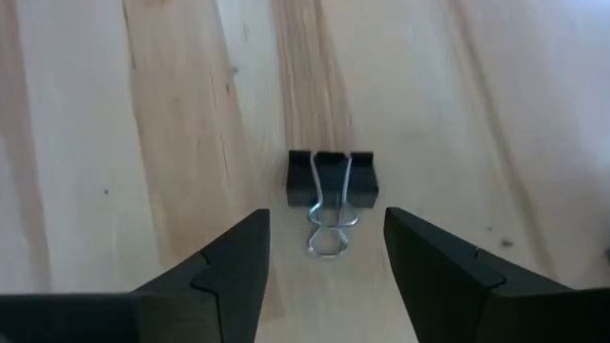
[request] What's the distance to the spot at pixel (417, 264) from the camera position?
[reply] 8.5 cm
[request] Let me know the depth of the spot at pixel (540, 174).
[reply] 13.3 cm
[request] Please identify which of the spot at pixel (89, 237) and the spot at pixel (435, 254) is nearest the camera.
[reply] the spot at pixel (435, 254)
[request] Report the depth value at the spot at pixel (182, 232).
[reply] 13.4 cm
